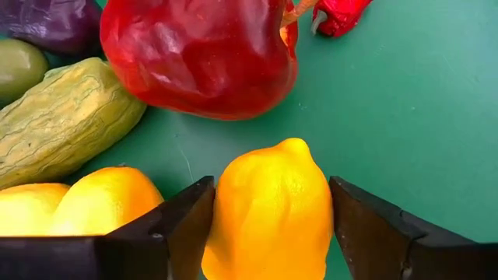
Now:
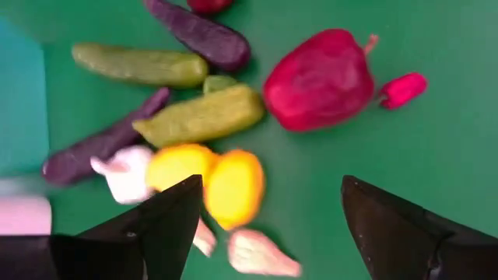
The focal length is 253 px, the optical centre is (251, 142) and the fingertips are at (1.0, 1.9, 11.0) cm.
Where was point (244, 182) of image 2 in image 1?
[102, 215]
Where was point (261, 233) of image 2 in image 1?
out of view
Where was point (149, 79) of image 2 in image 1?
out of view
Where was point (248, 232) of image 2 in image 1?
out of view
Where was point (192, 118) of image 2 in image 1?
[4, 136]
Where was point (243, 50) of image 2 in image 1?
[86, 10]
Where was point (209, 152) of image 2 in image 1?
[56, 188]
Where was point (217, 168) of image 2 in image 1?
[57, 208]
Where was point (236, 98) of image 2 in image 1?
[77, 80]
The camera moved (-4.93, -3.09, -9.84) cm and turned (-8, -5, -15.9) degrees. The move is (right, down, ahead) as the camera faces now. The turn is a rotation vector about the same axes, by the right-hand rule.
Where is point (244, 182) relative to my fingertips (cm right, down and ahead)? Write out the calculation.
In image 1: (102, 215)
Lens distortion: small
Without the rotation = (102, 215) rotated by (8, 5, 15.9) degrees = (124, 139)
Parallax in x = 124 - 244 = -120 px
Pixels from centre = 124 - 251 = -127 px
Depth = (focal length × move right - pixels from centre × move ahead) / parallax = (253 × (-4.93) - (-127) × (-9.84)) / (-120) = (-1247.29 - 1249.68) / (-120) = -2496.97 / (-120) = 20.8 cm
Right of the camera = (x - centre x) × depth / focal length = (244 - 251) × 20.8 / 253 = -0.6 cm
Down from the camera = (y - centre y) × depth / focal length = (182 - 142) × 20.8 / 253 = 3.3 cm
Offset = (right, down, depth) - fingertips = (-0.6, 3.3, 20.8) - (1.0, 1.9, 11.0) = (-1.6, 1.4, 9.8) cm
Between the fingers? no
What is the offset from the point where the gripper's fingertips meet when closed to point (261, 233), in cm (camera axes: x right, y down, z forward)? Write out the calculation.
In image 1: out of view, so can't triangulate
Depth ≈ 22.4 cm
Right of the camera = (x - centre x) × depth / focal length = (261 - 251) × 22.4 / 253 = 0.9 cm
Down from the camera = (y - centre y) × depth / focal length = (233 - 142) × 22.4 / 253 = 8.1 cm
Offset = (right, down, depth) - fingertips = (0.9, 8.1, 22.4) - (1.0, 1.9, 11.0) = (-0.1, 6.2, 11.4) cm
Between the fingers? no
